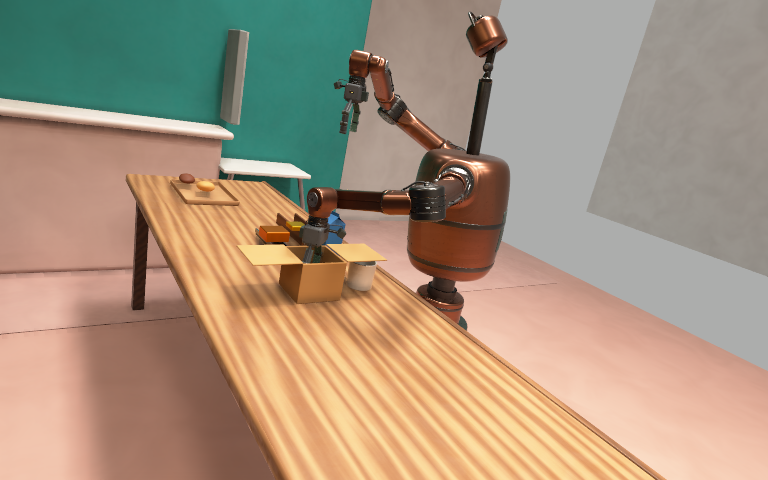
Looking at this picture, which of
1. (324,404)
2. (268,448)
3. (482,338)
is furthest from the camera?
(482,338)

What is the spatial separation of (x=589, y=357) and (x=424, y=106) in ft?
10.808

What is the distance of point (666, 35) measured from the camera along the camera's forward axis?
8178 mm

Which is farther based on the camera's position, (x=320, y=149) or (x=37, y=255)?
(x=320, y=149)

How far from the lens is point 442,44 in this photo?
17.623 feet

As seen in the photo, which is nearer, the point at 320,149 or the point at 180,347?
the point at 180,347

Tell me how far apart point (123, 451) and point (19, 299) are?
4.572 ft

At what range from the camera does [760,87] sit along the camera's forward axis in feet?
23.327

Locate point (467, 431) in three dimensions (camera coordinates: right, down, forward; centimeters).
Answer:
(19.2, 44.0, 112.8)

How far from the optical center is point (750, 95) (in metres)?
7.211

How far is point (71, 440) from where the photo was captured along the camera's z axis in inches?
73.19

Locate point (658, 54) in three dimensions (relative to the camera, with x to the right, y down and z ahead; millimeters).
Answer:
(4640, -3135, 8287)

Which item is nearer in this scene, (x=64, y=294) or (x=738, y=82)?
(x=64, y=294)

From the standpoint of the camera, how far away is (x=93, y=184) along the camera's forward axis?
298.6 cm

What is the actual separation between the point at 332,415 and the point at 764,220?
27.025 ft

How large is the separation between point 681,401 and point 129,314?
3.367m

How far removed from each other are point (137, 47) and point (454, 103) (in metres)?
3.596

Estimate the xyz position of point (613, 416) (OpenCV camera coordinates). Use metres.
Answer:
(1.290, 0.992, 2.757)

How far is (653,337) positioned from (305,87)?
3421mm

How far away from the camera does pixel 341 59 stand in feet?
12.539

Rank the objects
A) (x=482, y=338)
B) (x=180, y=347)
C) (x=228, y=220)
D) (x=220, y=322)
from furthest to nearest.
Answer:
1. (x=482, y=338)
2. (x=180, y=347)
3. (x=228, y=220)
4. (x=220, y=322)

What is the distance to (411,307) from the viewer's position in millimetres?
1718

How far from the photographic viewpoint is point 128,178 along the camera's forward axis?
2579 mm
